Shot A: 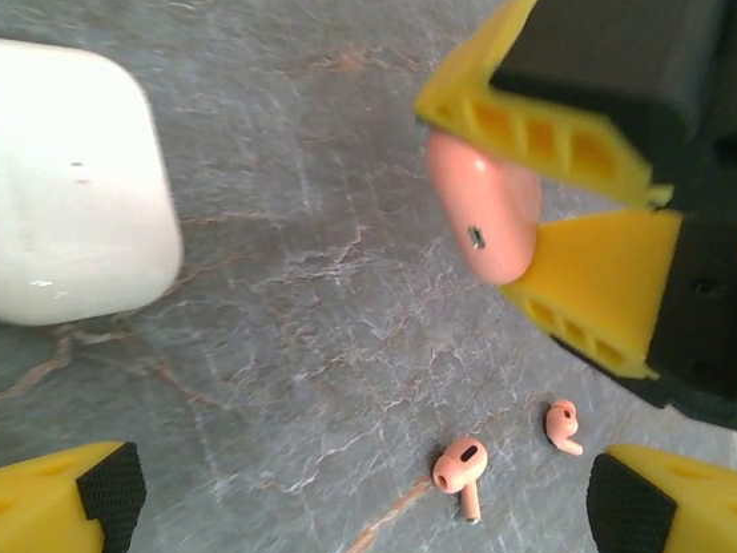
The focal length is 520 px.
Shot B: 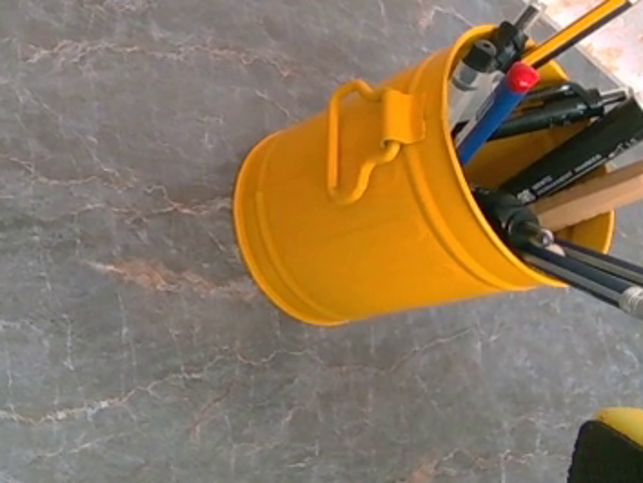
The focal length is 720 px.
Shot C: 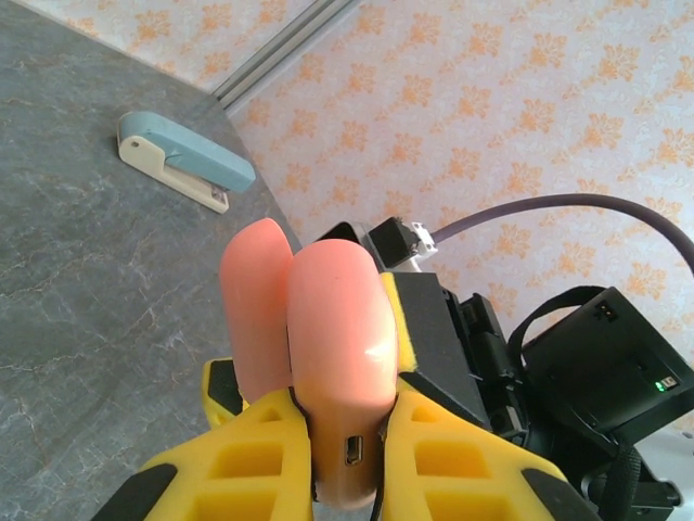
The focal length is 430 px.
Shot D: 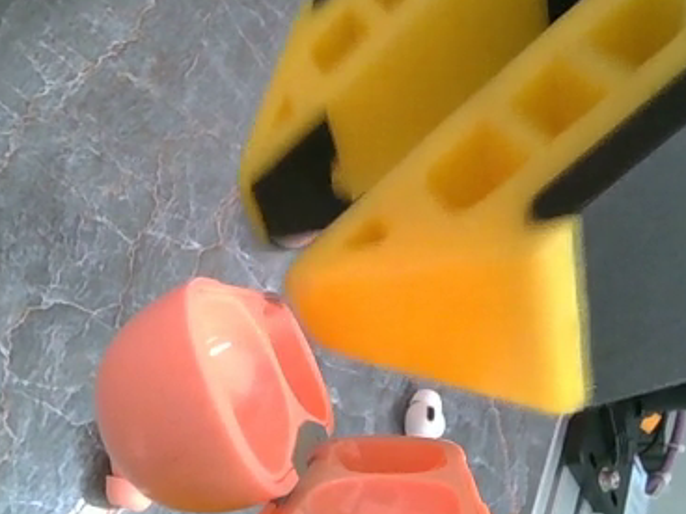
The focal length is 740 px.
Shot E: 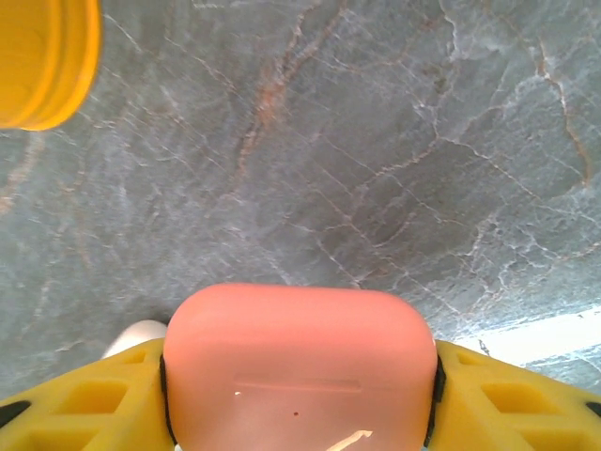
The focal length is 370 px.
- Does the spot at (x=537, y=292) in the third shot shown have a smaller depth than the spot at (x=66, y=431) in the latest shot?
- Nope.
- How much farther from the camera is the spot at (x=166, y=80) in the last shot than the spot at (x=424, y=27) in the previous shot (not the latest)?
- 38 millimetres.
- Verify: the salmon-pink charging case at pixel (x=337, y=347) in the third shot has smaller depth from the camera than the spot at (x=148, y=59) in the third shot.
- Yep.
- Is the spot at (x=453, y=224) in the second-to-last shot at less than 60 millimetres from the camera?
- Nope.
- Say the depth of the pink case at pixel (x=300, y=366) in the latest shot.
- 71 millimetres.
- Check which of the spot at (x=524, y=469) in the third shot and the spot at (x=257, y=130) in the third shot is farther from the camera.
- The spot at (x=257, y=130) in the third shot.
